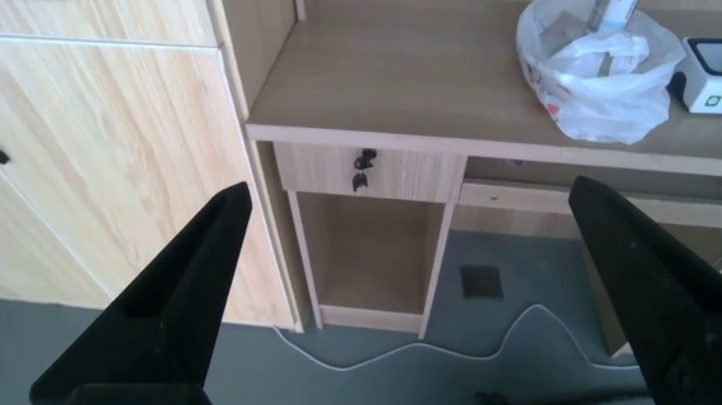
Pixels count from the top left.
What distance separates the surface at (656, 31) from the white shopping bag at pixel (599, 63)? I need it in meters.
0.189
